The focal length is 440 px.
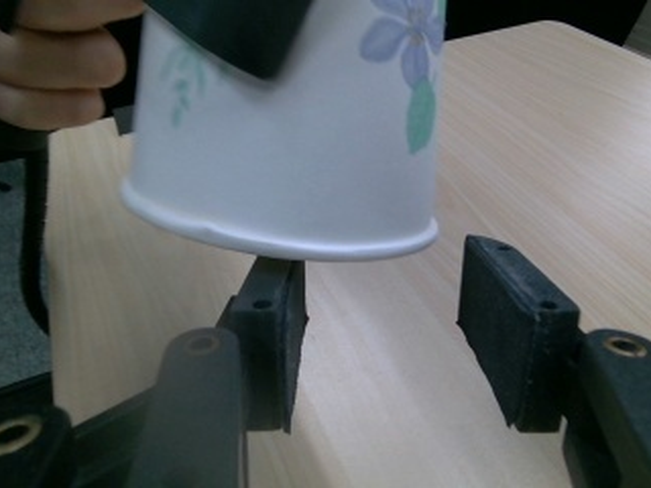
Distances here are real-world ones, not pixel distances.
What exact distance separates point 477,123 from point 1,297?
4.210 ft

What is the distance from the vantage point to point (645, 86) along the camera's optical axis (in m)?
0.421

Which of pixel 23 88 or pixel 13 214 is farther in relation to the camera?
pixel 13 214

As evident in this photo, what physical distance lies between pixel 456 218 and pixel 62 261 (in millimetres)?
256

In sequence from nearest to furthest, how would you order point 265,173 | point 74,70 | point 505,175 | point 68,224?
point 265,173
point 74,70
point 68,224
point 505,175

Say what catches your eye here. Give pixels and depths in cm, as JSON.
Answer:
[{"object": "cup", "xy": [291, 131], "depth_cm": 8.6}]

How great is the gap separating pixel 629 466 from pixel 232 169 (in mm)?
78

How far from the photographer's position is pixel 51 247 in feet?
0.959

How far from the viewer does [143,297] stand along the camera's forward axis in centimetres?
26.0

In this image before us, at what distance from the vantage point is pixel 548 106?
15.64 inches

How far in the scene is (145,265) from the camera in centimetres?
27.8

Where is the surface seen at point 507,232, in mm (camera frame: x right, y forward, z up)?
(120, 286, 7)

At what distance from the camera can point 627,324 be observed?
234 millimetres

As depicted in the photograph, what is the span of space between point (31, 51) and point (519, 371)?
0.157 m

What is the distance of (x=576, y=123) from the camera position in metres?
0.378

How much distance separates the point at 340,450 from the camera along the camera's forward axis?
0.196 metres

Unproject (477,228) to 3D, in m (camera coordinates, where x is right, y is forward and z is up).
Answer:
(0.101, 0.290, 0.010)

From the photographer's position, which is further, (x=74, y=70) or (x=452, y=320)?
(x=452, y=320)
